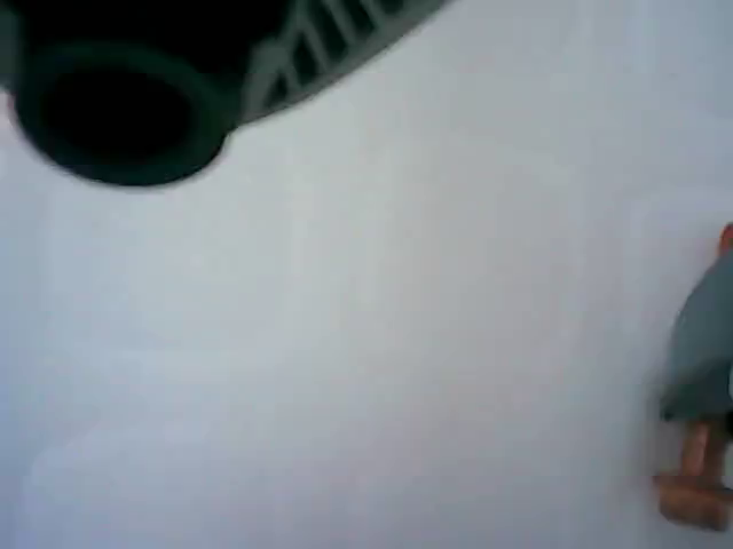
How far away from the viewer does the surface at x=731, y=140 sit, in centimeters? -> about 24.3 centimetres
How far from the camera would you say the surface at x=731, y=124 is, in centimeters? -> about 24.3 centimetres
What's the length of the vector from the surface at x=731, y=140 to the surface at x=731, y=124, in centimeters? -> about 0.8 centimetres
